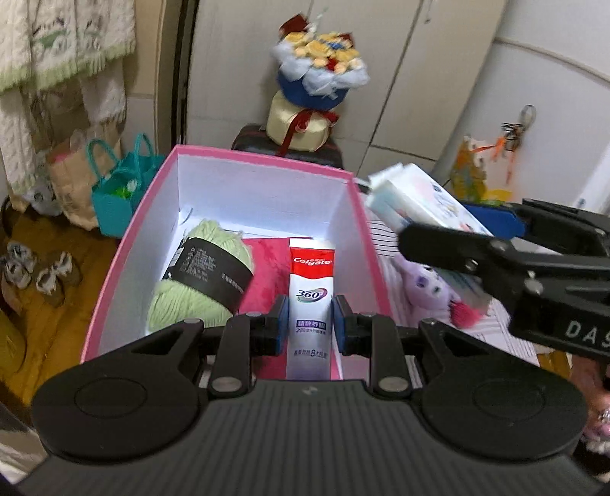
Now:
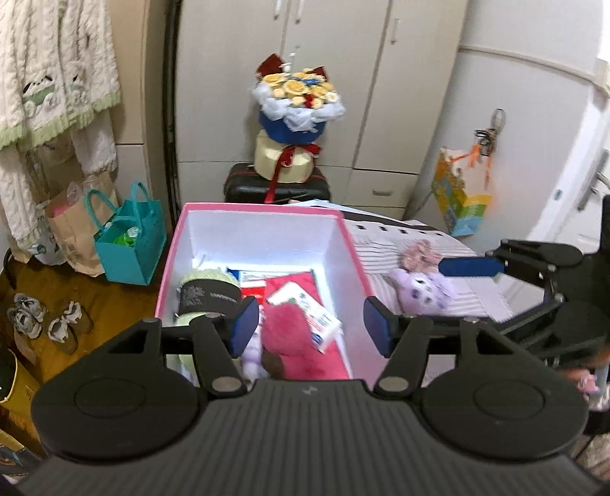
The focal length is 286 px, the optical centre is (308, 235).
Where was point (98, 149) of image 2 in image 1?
[106, 98]
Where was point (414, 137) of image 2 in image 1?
[437, 121]
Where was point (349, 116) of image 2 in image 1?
[372, 91]
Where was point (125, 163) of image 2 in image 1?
[133, 116]
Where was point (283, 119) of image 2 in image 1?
[302, 80]
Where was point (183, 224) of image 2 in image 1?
[169, 168]
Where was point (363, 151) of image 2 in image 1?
[382, 128]
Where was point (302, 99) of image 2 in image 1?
[324, 62]
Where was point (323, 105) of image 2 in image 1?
[346, 71]
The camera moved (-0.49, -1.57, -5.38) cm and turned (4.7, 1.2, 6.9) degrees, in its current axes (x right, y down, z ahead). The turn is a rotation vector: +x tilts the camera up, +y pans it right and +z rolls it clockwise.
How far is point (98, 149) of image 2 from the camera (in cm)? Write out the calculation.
Same point in image 1: (106, 98)
Lens distortion: too large to triangulate
Depth ~ 85.5 cm
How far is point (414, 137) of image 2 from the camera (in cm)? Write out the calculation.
Same point in image 1: (437, 121)
Lens distortion: too large to triangulate
Depth ~ 109.8 cm
